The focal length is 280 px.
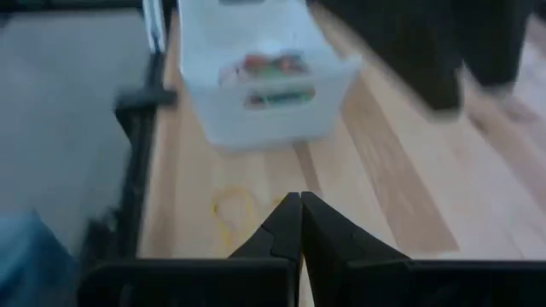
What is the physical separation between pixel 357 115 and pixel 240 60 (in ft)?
0.495

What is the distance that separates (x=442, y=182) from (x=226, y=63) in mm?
258

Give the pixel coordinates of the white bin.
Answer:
(259, 72)

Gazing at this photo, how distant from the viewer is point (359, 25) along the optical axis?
0.314ft

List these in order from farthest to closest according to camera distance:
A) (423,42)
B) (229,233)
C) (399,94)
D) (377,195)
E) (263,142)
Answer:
(399,94) > (263,142) > (377,195) > (229,233) > (423,42)

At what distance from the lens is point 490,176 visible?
0.808 ft

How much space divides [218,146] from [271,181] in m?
0.061

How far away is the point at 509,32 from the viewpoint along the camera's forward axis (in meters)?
0.091

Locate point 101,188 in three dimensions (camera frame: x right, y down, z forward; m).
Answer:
(-0.140, 0.026, 0.224)

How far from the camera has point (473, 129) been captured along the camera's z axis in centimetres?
28.2

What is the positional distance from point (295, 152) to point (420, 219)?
0.378 ft

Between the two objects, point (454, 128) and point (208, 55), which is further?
point (208, 55)

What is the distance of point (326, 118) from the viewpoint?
0.838 feet

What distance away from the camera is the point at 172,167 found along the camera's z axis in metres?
0.239

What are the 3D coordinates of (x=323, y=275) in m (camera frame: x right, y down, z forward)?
(0.013, 0.032, 0.074)

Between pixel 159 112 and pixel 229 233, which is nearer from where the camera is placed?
pixel 229 233

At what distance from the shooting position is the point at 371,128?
10.90 inches

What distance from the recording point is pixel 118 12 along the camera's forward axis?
15.90 inches
